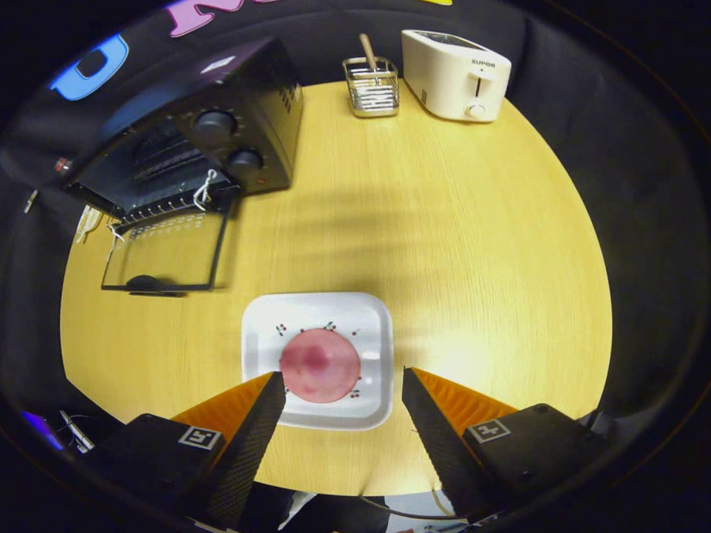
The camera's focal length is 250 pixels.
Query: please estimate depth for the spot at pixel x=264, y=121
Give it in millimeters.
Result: 208 millimeters
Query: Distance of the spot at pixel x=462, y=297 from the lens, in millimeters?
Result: 248 millimeters
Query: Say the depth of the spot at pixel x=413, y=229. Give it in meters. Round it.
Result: 0.28 meters
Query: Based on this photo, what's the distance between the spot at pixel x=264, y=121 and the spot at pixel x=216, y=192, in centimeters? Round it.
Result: 13 centimeters
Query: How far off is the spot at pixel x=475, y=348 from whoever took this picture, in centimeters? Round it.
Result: 23 centimeters
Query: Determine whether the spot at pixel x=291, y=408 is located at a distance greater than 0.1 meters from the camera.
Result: yes
